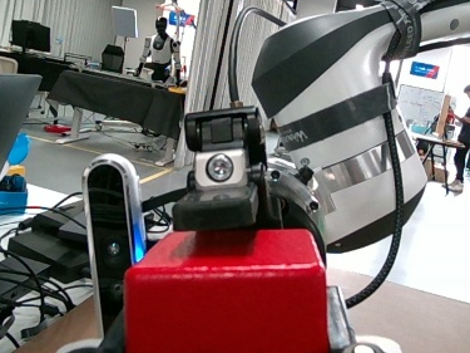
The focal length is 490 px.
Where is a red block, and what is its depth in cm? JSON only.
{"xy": [227, 333], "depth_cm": 11.3}
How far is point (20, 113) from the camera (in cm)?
111.5
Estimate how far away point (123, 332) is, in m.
0.131
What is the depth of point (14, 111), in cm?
108.1
